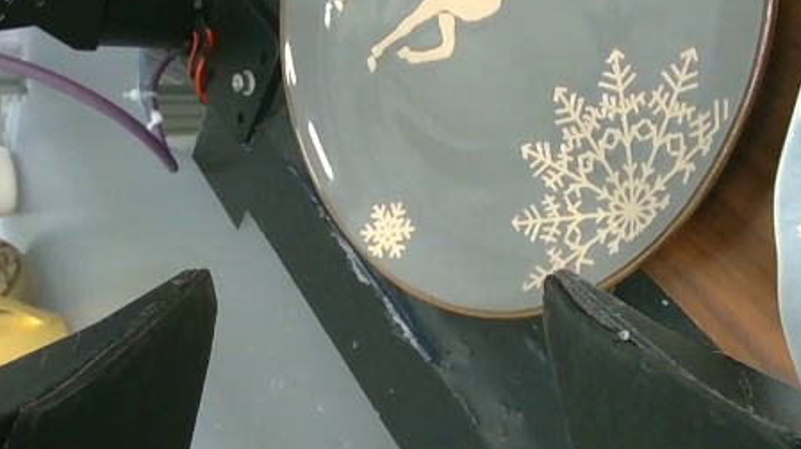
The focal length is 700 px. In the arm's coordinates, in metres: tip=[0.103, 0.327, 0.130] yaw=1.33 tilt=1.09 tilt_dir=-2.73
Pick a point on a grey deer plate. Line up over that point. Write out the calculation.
Grey deer plate: at (528, 9)
Going straight down, the gripper lands at: (619, 240)
Error right in the image ≈ -0.042 m
Error up in the image ≈ 0.075 m
Image right, in the arm's axes = (cos(yaw), sin(yaw)) = (cos(1.33), sin(1.33)) = (0.238, 0.971)
Image up, in the arm's axes = (-sin(yaw), cos(yaw)) = (-0.971, 0.238)
Move = error right × image right + error up × image up = -0.042 × (0.238, 0.971) + 0.075 × (-0.971, 0.238) = (-0.083, -0.023) m
Target = tip + move = (0.103, 0.327) + (-0.083, -0.023) = (0.020, 0.304) m
Length of the move = √((-0.083)² + (-0.023)²) = 0.086 m
Lined up before moving (within 0.02 m)? 0.086 ≥ 0.02, so no
